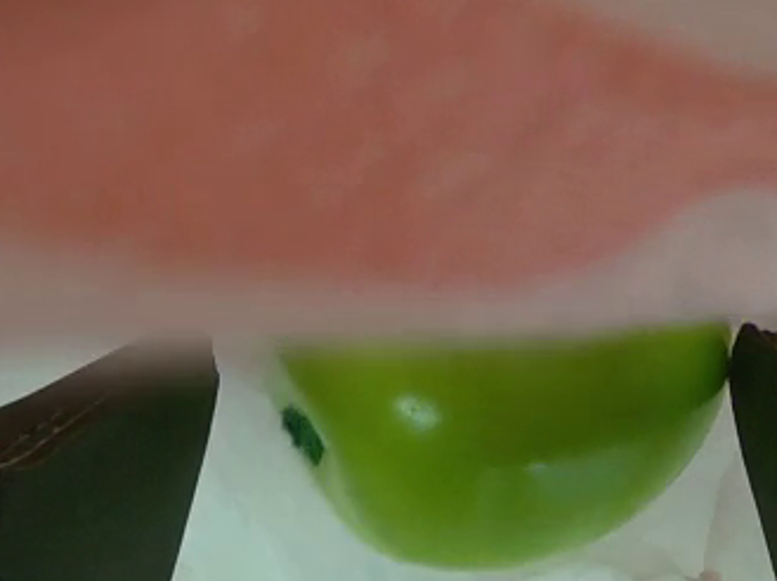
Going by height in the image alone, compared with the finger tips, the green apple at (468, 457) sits lower.
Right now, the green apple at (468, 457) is 0.025 m from the gripper tips.
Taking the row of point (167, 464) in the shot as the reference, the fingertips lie above it.
